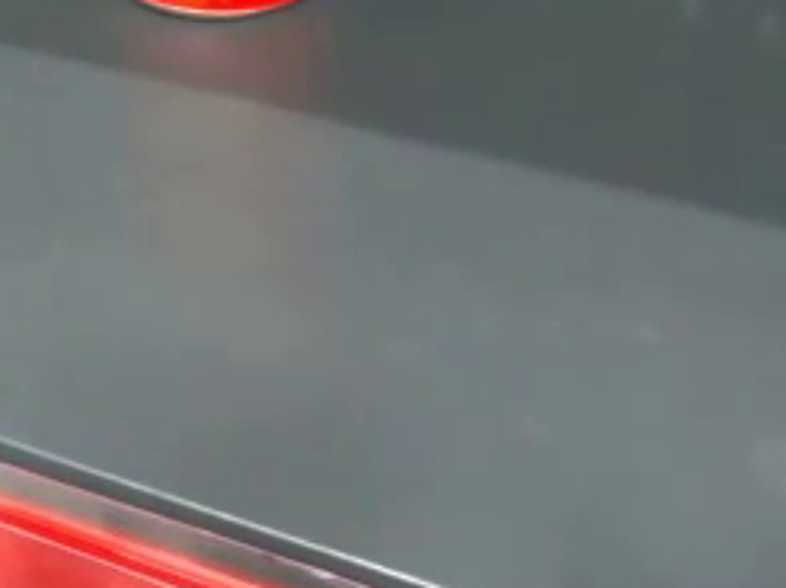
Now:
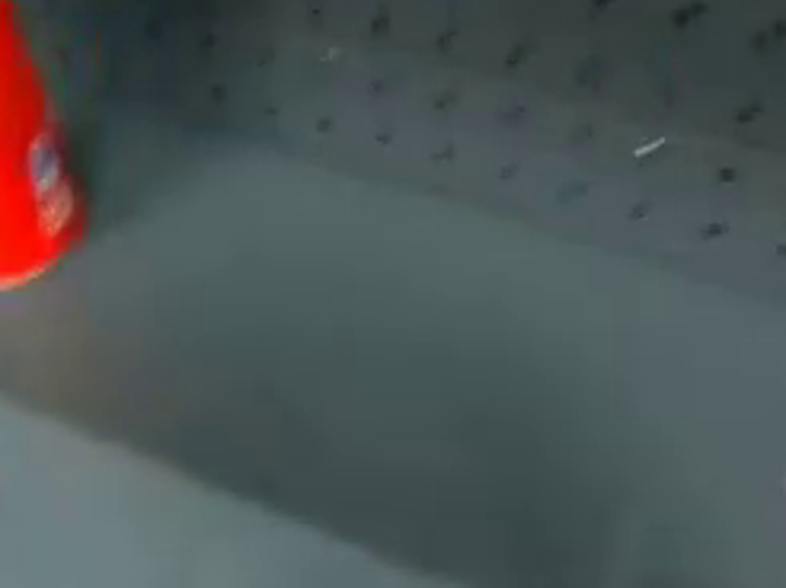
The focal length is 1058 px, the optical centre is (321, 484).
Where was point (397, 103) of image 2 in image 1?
out of view
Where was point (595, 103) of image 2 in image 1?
out of view
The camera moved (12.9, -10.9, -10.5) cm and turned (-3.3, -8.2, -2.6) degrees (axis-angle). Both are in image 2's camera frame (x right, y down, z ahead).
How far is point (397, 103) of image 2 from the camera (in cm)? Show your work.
Same point in image 1: out of view, so can't triangulate
Estimated depth ≈ 42.1 cm
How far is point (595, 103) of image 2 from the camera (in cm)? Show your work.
Same point in image 1: out of view, so can't triangulate
Estimated depth ≈ 38.6 cm
